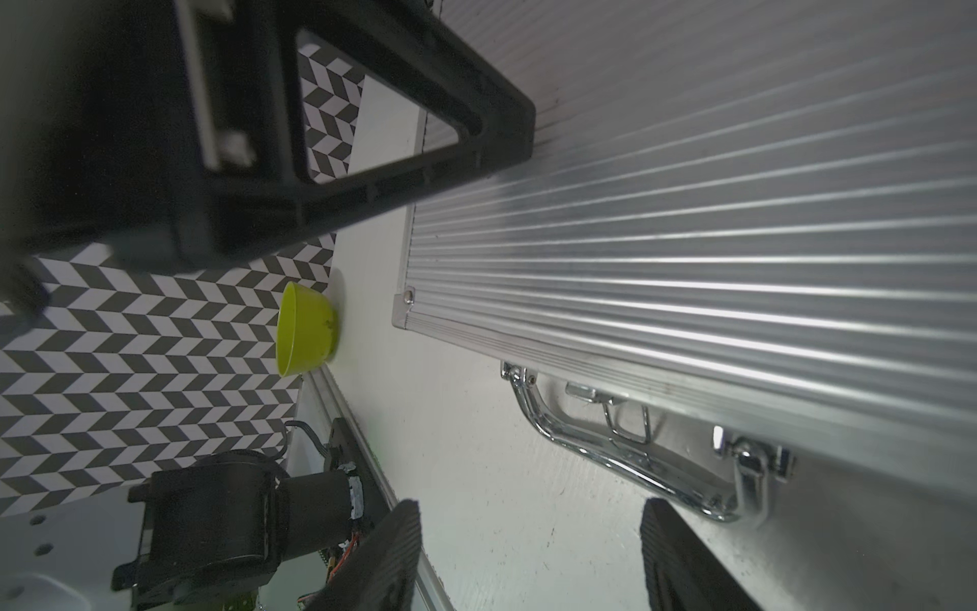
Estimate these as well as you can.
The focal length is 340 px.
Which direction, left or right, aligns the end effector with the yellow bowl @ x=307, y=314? Left.
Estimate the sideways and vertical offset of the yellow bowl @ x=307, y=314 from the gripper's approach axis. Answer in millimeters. Left: 229 mm, down: 90 mm.
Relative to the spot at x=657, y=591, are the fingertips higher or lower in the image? Higher.
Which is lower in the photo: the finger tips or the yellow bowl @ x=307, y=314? The finger tips.
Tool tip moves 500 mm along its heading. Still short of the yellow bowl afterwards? No.
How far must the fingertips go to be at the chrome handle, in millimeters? Roughly 66 mm.
